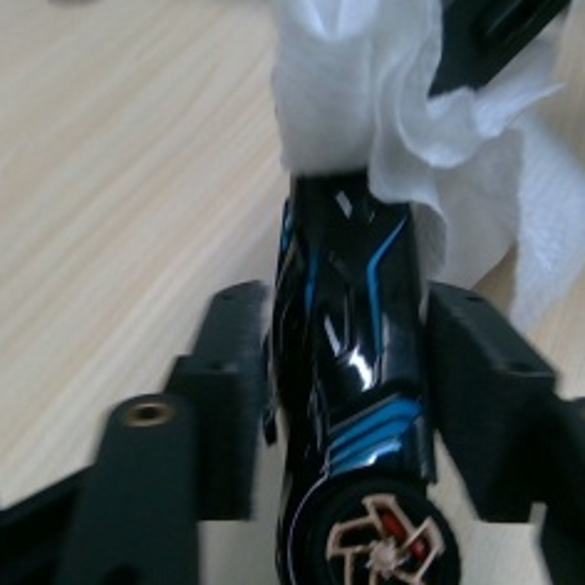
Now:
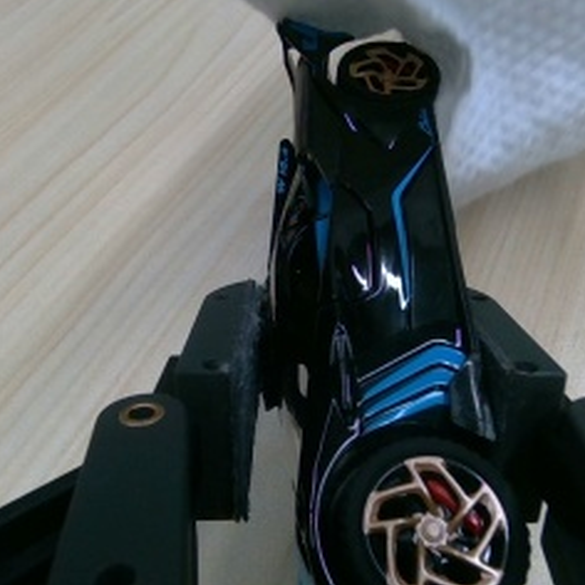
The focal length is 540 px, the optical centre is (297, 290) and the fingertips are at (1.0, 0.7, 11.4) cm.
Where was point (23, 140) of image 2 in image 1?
[62, 165]
